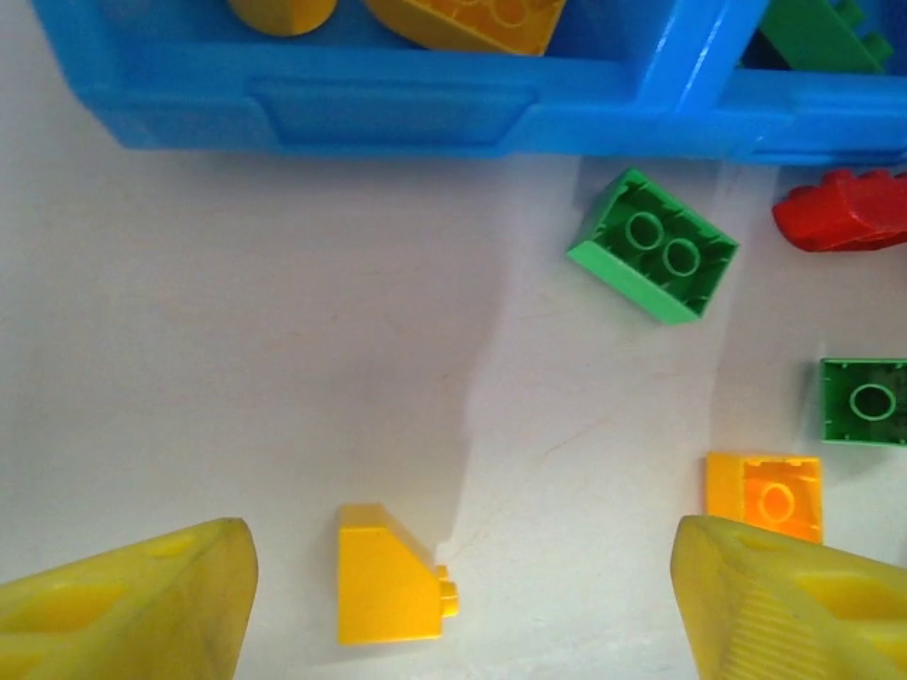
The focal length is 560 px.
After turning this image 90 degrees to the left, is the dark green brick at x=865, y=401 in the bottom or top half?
top
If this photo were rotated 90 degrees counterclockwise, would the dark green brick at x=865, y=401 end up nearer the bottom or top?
top
